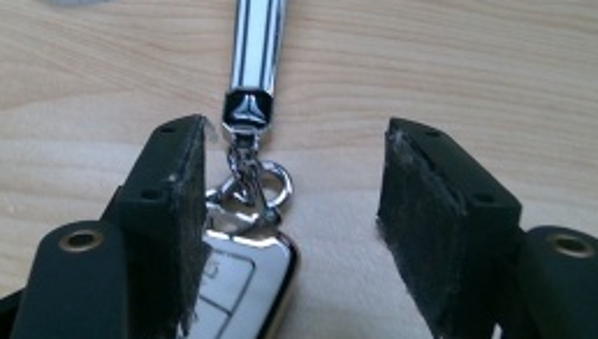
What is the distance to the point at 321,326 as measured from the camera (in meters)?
0.136

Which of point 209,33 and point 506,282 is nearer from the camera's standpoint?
point 506,282

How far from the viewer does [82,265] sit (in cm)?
6.4

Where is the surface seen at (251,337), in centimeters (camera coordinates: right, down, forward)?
(-1.1, 3.8, 11.6)

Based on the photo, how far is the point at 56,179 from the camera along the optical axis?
6.08 inches

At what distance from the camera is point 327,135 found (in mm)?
166

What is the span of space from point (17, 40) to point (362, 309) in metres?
0.161

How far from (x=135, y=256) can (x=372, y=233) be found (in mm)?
88

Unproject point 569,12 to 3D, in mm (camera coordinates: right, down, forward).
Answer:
(103, -60, 199)

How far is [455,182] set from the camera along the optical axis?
0.265 feet

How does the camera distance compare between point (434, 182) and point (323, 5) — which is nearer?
point (434, 182)

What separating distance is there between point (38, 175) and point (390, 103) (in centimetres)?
11.9

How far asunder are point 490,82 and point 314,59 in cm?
6.2

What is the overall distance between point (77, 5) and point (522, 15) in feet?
0.577

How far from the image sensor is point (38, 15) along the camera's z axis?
19.2cm

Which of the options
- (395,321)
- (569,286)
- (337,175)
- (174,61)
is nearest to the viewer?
(569,286)

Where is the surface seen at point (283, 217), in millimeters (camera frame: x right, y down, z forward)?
(-5, 14, 151)

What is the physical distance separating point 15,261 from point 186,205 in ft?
0.292

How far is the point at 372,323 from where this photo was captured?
137 mm

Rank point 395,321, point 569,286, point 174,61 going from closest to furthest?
1. point 569,286
2. point 395,321
3. point 174,61

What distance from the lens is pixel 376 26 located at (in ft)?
0.631

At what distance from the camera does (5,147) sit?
0.160 meters

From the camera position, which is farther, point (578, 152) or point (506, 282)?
point (578, 152)
